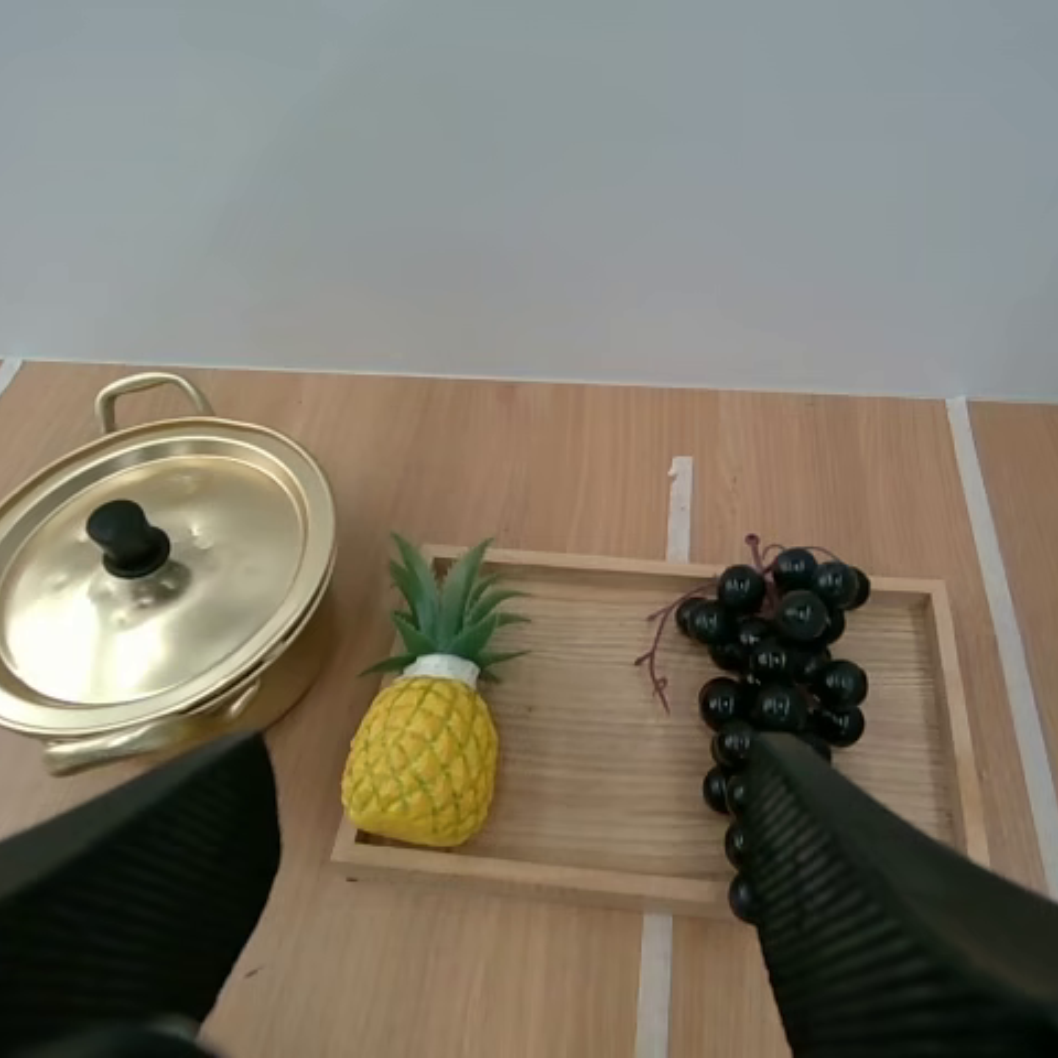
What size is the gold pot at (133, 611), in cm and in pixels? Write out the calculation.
Real size: about 16.5 cm
Edges: (26, 735), (292, 443)
Size in the image = sqrt((292 - 26)^2 + (735 - 443)^2) = 395 px
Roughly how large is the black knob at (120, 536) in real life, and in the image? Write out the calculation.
Real size: about 3.4 cm
Edges: (95, 510), (154, 570)
Size in the image = sqrt((154 - 95)^2 + (570 - 510)^2) = 84 px
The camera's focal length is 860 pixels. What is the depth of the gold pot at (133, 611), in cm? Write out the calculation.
Distance from the camera = focal length * real size / size in the image = 860 * 16.5 / 395 = 35.9 cm
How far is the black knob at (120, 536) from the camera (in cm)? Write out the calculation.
Distance from the camera = focal length * real size / size in the image = 860 * 3.4 / 84 = 34.8 cm
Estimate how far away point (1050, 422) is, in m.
0.51
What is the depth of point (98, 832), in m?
0.08
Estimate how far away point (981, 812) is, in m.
0.35
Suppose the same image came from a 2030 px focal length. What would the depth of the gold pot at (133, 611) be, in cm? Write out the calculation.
Distance from the camera = focal length * real size / size in the image = 2030 * 16.5 / 395 = 84.8 cm
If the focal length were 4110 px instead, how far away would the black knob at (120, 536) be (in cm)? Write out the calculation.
Distance from the camera = focal length * real size / size in the image = 4110 * 3.4 / 84 = 166.4 cm
